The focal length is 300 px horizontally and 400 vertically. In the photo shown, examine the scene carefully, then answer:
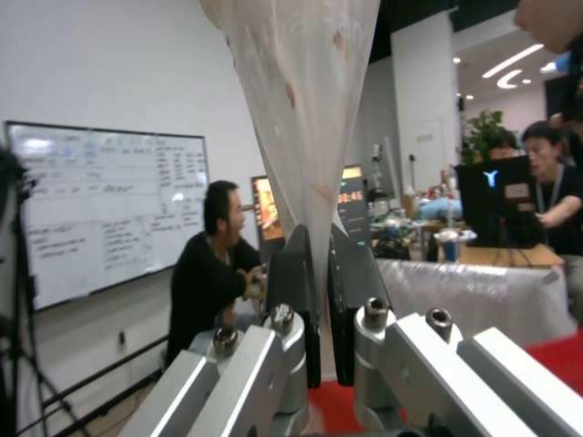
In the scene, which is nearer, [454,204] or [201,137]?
[454,204]

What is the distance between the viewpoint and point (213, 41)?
3095 mm

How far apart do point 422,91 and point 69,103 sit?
513.9cm

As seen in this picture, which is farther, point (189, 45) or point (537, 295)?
point (189, 45)

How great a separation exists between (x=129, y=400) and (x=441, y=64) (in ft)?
18.357

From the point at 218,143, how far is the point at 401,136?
3754mm

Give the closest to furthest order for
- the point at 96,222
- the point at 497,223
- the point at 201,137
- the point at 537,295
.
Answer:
the point at 537,295
the point at 497,223
the point at 96,222
the point at 201,137

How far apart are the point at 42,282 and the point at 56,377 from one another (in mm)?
563

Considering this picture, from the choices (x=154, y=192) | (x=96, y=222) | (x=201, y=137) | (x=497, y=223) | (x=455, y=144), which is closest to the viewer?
(x=497, y=223)

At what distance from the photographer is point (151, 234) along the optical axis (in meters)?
2.372

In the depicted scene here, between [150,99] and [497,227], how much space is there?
2.609m

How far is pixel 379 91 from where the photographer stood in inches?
226.18

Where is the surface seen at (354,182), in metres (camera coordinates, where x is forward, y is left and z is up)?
(1.597, -0.345, 0.157)

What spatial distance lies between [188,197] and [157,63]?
0.916 meters

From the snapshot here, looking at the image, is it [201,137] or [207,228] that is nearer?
[207,228]

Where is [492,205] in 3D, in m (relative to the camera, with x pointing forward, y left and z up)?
(1.561, -1.079, 0.065)

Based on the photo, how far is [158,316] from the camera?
2.602 m

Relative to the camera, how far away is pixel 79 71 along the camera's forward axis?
2.090 meters

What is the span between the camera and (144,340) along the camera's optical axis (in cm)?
250.3

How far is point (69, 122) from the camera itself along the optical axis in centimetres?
202.8

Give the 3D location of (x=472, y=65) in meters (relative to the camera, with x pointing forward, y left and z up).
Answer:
(5.014, -3.117, 2.016)

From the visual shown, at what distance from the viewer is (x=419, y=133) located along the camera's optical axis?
530.0 centimetres

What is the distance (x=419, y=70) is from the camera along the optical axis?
520.1 centimetres
